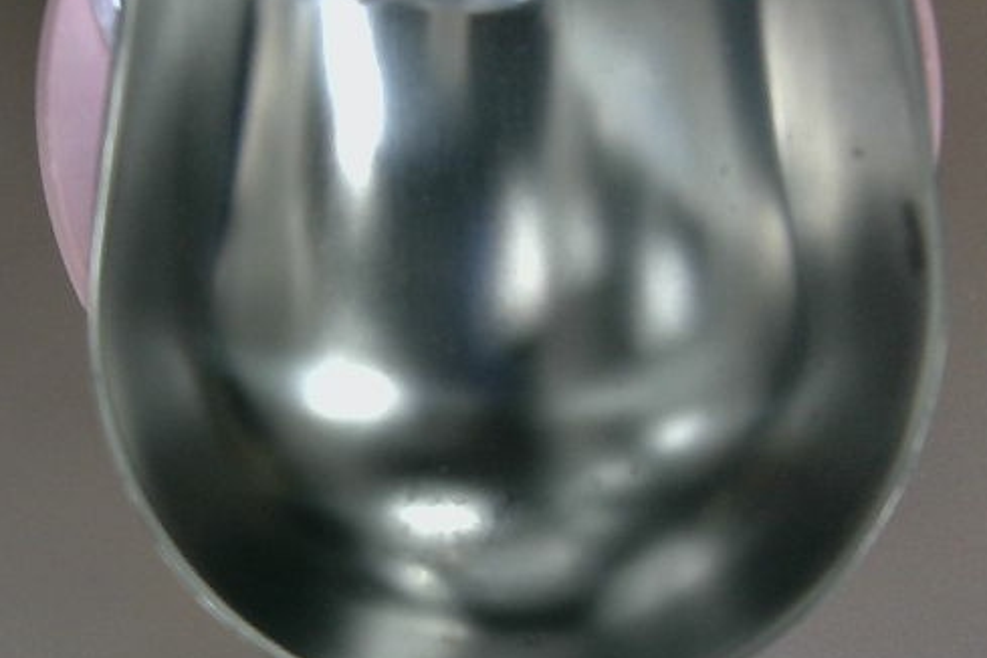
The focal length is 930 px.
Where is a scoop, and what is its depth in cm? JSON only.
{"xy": [517, 313], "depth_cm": 14.1}
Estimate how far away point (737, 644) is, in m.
0.127
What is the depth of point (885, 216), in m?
0.149
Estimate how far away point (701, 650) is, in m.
0.126
